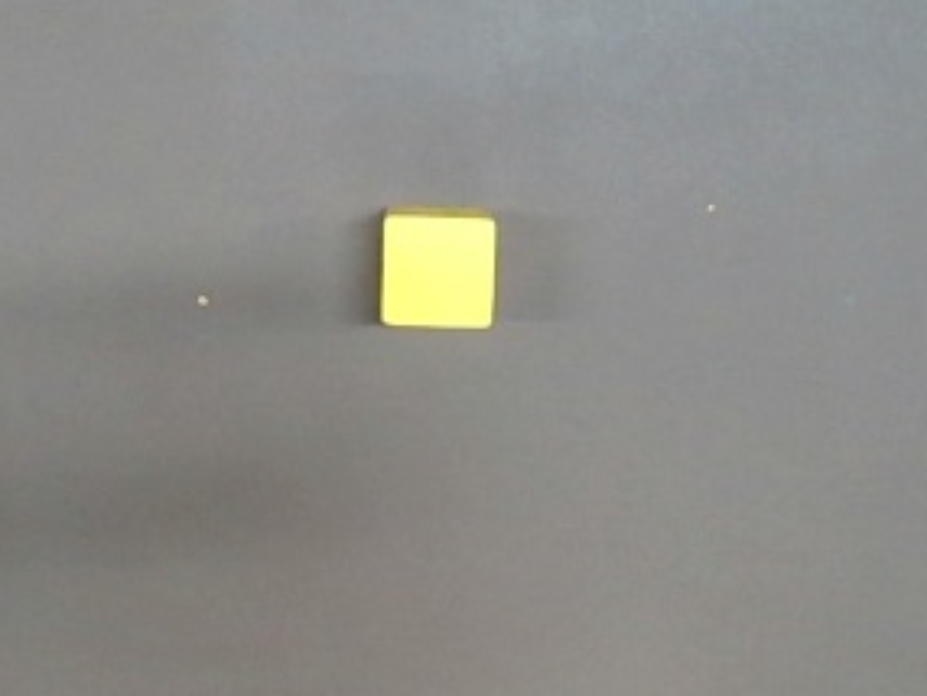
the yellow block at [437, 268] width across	0.054 metres
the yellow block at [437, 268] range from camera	0.564 metres
